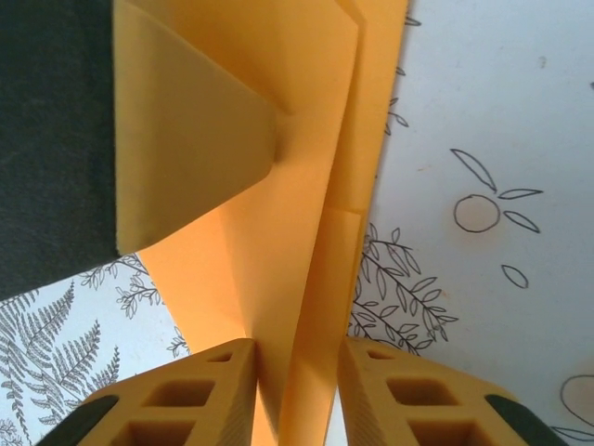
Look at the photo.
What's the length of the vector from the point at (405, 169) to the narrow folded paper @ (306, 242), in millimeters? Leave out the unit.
28

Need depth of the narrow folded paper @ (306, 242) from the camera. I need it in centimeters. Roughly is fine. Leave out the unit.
9

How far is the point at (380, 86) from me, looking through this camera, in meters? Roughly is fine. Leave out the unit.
0.08

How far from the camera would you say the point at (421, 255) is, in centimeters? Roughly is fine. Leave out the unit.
8

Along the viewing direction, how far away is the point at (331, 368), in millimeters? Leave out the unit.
94

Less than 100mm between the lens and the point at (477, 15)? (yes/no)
Yes.

